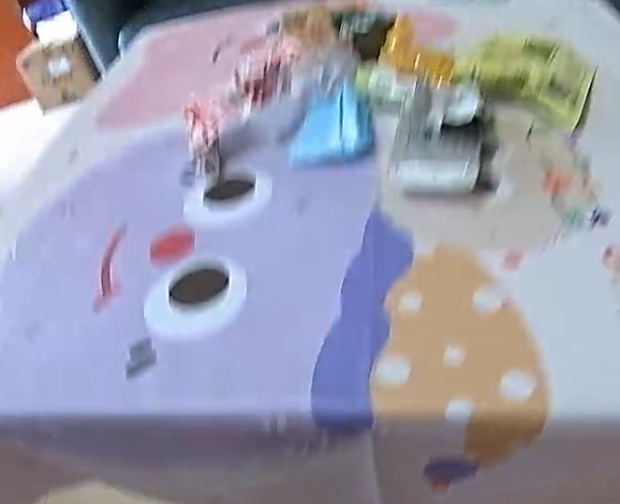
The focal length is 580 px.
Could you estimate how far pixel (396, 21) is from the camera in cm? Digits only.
57.8
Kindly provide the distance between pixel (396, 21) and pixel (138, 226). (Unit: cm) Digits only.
34.6
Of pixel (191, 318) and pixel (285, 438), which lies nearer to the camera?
pixel (285, 438)
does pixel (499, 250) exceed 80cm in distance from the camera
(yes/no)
No
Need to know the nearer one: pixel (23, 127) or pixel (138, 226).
pixel (138, 226)
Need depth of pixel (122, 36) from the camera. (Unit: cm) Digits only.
190.9
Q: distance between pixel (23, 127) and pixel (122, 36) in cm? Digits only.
82.8
